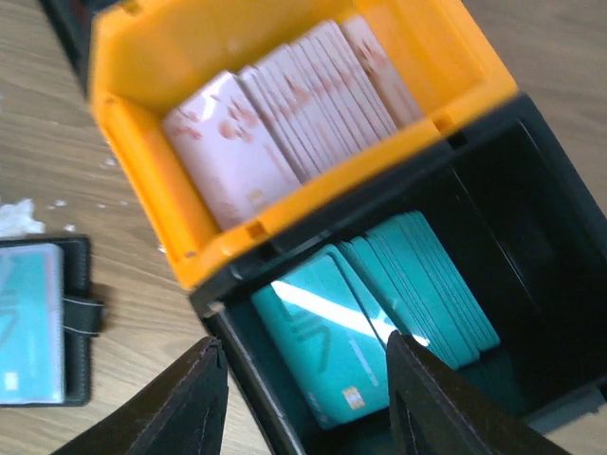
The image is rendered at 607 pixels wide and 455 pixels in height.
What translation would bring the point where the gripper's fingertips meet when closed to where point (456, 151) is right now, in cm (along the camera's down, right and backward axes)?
(-6.4, 6.1, -5.4)

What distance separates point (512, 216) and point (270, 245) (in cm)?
12.7

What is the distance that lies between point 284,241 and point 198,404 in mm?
82

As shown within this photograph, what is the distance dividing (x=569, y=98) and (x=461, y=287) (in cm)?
13.8

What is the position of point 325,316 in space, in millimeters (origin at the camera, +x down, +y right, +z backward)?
(47, 11, -202)

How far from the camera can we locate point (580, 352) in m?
0.16

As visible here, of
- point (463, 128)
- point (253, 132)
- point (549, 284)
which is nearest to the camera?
point (463, 128)

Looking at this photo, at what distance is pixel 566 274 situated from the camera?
6.65 inches

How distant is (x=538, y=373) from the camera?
0.537ft

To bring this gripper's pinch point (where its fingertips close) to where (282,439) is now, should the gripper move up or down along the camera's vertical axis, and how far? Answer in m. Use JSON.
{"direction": "down", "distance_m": 0.070}

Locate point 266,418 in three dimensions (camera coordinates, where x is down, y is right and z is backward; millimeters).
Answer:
(95, -19, -184)

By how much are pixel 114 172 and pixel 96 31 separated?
97 mm

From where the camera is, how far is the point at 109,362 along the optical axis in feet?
0.76

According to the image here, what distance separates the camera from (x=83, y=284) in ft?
0.76

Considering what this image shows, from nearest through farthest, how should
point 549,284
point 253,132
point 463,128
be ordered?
1. point 463,128
2. point 549,284
3. point 253,132

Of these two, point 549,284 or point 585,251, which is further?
point 549,284

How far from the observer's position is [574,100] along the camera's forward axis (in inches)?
8.88

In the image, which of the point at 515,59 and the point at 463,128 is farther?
the point at 515,59

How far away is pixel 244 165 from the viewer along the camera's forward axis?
0.21 meters

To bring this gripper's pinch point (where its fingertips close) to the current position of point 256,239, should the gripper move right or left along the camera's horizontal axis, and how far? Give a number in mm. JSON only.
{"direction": "left", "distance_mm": 20}

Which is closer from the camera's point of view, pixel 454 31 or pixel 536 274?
pixel 454 31

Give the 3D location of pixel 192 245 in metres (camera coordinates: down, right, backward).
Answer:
(0.009, -0.057, -0.186)

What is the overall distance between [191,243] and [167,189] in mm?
31

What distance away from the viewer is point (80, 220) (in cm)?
23.9

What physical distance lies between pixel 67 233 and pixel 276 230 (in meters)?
0.17

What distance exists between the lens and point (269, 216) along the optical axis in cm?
15.2

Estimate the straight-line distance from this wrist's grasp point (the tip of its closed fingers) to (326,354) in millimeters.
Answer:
113
